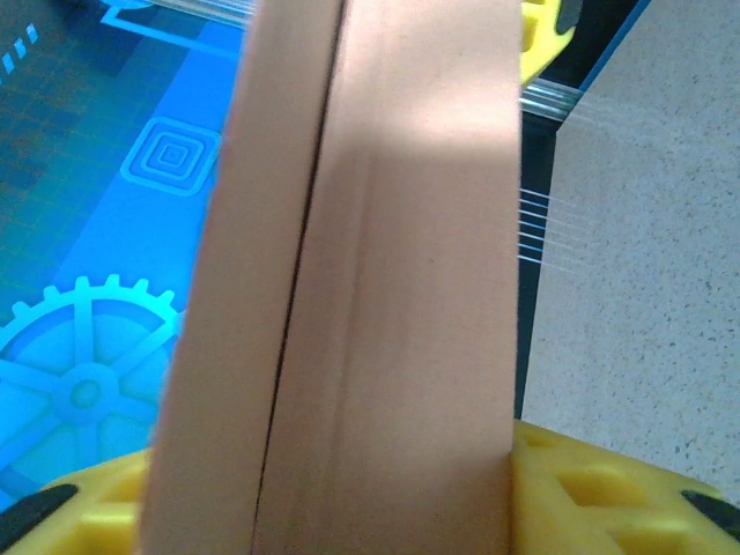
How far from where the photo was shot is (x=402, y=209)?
7.9 centimetres

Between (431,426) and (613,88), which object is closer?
(431,426)

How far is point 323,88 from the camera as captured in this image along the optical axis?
3.26 inches

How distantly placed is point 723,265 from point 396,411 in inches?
12.38

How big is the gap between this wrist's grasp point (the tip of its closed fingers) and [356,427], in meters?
0.024

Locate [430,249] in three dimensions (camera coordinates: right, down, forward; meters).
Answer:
(0.010, -0.005, 0.078)

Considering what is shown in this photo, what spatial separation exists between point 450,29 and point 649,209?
0.381m

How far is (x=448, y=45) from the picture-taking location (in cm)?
8.7

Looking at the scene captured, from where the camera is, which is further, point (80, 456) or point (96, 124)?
point (96, 124)

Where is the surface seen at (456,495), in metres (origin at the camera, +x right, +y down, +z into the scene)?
(0.013, 0.034, 0.070)

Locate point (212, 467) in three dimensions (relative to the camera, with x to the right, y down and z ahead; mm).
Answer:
(-24, 29, 67)

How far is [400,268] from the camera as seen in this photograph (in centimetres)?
7.7

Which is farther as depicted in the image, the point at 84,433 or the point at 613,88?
the point at 613,88

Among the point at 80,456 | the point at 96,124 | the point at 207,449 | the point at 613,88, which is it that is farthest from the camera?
the point at 96,124

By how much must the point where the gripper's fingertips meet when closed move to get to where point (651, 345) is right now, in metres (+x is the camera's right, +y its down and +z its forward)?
(0.212, 0.017, 0.244)

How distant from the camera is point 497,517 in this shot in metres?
0.069

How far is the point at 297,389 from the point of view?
2.84 inches

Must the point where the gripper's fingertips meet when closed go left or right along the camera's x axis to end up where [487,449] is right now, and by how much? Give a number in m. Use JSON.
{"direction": "right", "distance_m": 0.017}

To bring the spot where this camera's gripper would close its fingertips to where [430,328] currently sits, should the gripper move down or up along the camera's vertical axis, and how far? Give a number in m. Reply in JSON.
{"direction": "up", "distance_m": 0.026}

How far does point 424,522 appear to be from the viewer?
0.225 feet

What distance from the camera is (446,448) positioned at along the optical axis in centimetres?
7.1

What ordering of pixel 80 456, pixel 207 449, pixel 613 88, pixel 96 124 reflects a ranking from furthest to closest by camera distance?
pixel 96 124
pixel 613 88
pixel 80 456
pixel 207 449

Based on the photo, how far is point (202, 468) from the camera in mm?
65

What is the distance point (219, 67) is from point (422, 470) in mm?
753

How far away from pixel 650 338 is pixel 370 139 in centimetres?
34.2

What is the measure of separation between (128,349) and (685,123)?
60.0cm

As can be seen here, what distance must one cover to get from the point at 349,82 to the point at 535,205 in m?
0.630
